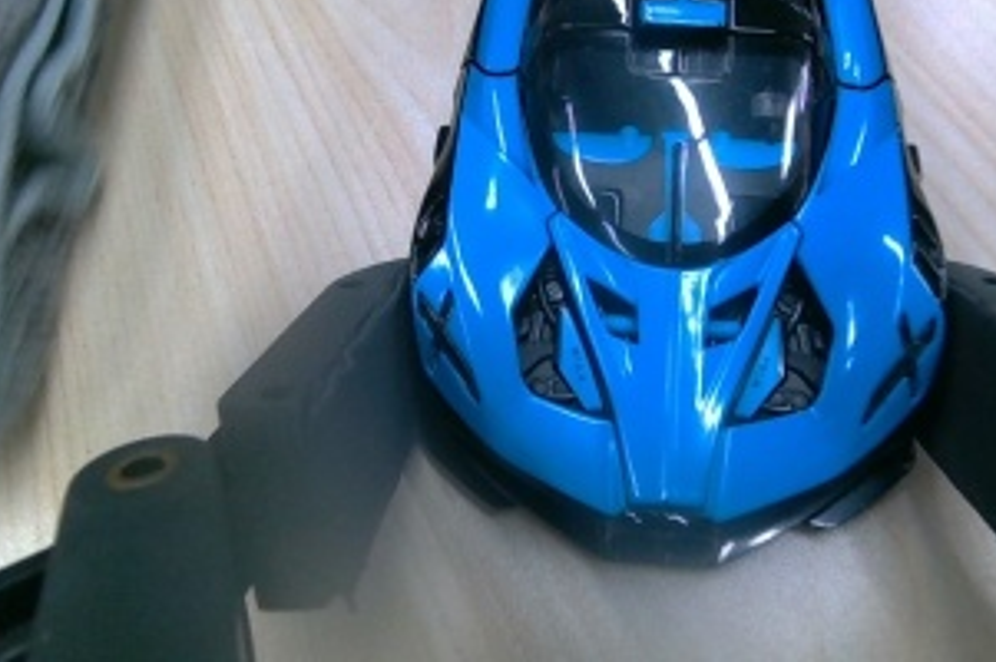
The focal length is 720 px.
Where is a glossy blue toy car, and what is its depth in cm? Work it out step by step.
Pixel: (679, 259)
Endpoints: (421, 215), (928, 215)
Apparent span = 928 − 421 = 507 px
True span ≈ 5.7 cm
Depth = focal length × true span / apparent span = 720 × 5.7 / 507 = 8.1 cm
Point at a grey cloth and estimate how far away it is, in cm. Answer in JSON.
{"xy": [8, 47], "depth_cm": 12.3}
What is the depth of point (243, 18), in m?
0.146
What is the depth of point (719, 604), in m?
0.090
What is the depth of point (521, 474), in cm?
7.4
